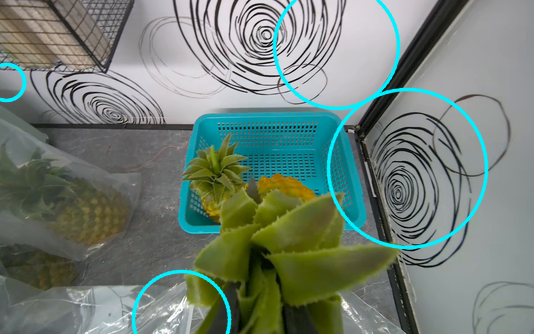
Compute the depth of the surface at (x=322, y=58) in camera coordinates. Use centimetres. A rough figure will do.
44 cm.
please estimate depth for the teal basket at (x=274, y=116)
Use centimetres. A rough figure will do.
47 cm.
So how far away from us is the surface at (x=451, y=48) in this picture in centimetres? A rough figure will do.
35 cm.
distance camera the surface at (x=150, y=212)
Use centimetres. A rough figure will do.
46 cm.
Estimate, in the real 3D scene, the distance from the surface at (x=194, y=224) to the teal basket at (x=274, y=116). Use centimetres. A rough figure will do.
29 cm.
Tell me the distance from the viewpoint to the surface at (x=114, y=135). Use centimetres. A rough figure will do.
56 cm.
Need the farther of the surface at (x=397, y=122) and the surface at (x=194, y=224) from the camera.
The surface at (x=397, y=122).
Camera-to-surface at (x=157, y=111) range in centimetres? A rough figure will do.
57 cm.
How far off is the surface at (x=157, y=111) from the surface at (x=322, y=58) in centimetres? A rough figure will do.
48 cm.
